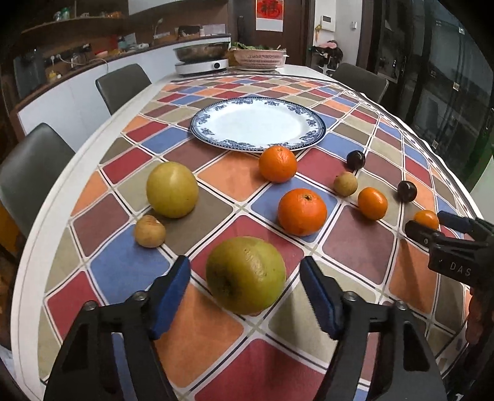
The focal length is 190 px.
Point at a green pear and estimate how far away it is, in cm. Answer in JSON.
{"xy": [245, 274], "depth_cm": 9.2}
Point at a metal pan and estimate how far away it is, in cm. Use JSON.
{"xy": [202, 52], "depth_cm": 56.1}
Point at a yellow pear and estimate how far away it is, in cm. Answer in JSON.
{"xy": [172, 190], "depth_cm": 14.3}
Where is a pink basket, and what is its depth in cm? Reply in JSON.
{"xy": [259, 57], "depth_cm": 58.4}
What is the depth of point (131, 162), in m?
0.232
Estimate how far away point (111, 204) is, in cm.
18.1
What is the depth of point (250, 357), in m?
0.096
